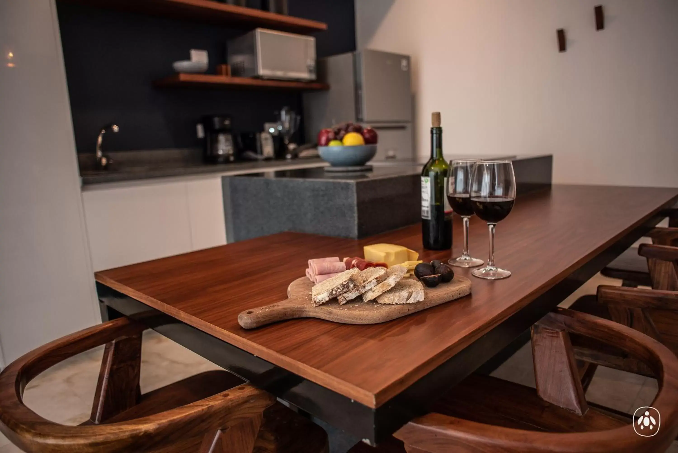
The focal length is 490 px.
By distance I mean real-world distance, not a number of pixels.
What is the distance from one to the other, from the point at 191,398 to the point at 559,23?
387 centimetres

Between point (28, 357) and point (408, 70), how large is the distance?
4.17 meters

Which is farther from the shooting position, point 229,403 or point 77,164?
point 77,164

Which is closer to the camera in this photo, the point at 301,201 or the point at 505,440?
the point at 505,440

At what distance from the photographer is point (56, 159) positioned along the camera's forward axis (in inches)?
92.7

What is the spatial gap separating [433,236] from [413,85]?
12.5ft

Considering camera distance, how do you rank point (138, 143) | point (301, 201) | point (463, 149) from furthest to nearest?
point (463, 149) > point (138, 143) > point (301, 201)

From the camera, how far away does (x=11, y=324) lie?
7.46 ft

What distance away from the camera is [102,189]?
8.36 feet

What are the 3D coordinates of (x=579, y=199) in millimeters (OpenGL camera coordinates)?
(1022, 116, -2086)

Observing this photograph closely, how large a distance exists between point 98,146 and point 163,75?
856mm

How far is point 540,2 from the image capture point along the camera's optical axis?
3.84 metres

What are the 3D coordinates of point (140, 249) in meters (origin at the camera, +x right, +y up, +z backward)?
(-1.09, -0.13, -2.71)

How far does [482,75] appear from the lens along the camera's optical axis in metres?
4.27

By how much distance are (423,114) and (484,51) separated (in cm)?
78

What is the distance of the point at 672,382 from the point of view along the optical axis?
0.68m

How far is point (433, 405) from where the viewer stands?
39.8 inches

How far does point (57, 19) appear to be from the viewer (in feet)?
7.97

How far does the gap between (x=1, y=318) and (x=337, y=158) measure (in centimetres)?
172

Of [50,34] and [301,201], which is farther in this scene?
[50,34]

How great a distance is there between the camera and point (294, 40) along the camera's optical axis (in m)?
3.81

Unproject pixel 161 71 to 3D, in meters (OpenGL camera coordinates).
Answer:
(-1.32, 1.15, -3.64)

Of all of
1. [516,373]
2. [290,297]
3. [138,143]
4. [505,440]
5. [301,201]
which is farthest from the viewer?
[138,143]
